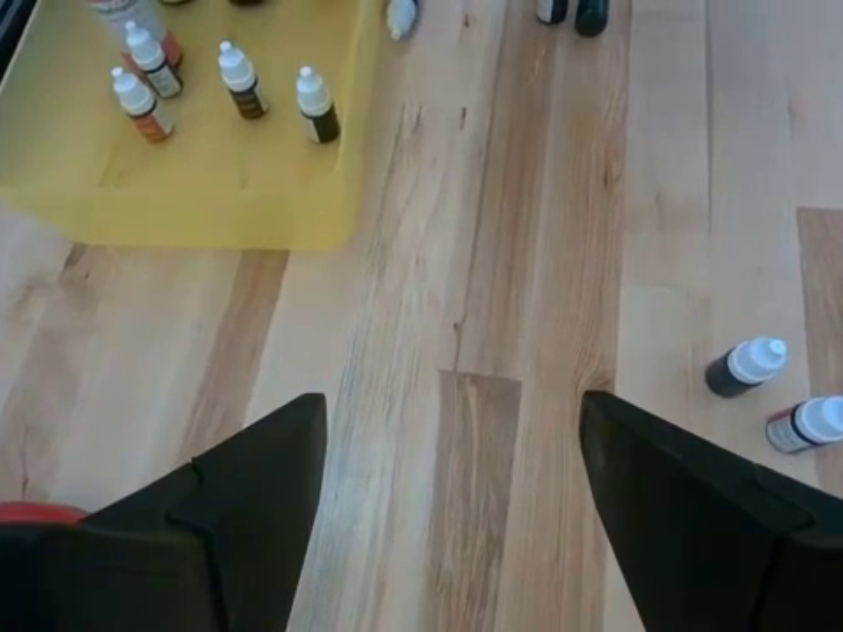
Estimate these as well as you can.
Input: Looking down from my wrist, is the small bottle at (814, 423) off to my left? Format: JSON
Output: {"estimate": false}
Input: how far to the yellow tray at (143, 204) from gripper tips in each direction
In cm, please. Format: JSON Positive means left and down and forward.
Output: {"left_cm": 13.7, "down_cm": -1.5, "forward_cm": 17.9}
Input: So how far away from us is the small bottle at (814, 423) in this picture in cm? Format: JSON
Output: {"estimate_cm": 22.4}
